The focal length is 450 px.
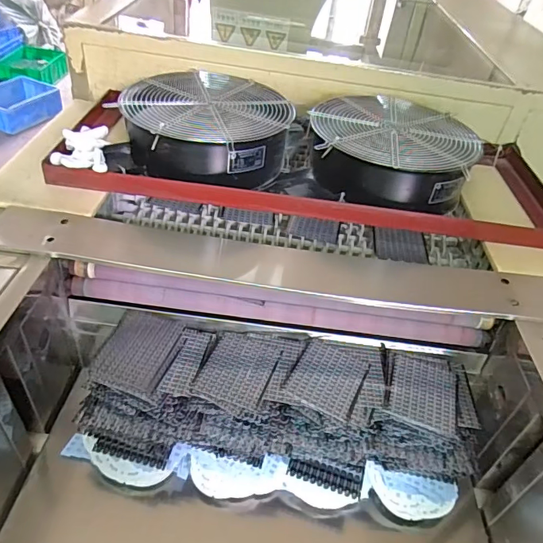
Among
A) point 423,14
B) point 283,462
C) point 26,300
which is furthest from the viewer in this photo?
point 423,14

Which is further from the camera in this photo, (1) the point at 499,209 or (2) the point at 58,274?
(1) the point at 499,209

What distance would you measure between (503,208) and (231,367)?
0.64 meters

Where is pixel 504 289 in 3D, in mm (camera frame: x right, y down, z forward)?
(376, 28, 731)

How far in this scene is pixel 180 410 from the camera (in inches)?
25.44

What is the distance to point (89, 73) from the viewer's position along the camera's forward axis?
3.282 ft

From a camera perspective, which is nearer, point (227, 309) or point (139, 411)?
point (139, 411)

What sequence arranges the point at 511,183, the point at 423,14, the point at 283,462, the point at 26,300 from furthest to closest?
the point at 423,14
the point at 511,183
the point at 283,462
the point at 26,300

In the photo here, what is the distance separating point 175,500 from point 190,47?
0.87 metres

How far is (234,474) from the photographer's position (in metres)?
0.66

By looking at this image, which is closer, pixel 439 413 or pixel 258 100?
pixel 439 413

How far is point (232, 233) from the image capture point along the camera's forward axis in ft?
2.77

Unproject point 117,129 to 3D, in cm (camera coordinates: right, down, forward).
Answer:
(-32.3, -29.8, 94.7)

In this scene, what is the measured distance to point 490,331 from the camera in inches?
28.58

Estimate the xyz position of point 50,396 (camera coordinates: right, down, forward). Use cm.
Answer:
(-35.1, 20.0, 72.0)

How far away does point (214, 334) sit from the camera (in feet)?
2.41

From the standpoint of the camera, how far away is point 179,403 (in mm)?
649

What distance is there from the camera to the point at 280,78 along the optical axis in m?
0.98

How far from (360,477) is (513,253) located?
459 millimetres

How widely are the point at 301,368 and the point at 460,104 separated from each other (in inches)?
27.94

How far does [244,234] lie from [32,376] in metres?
0.42

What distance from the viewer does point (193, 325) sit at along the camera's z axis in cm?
73.8

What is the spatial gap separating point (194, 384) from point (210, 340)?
0.09 meters
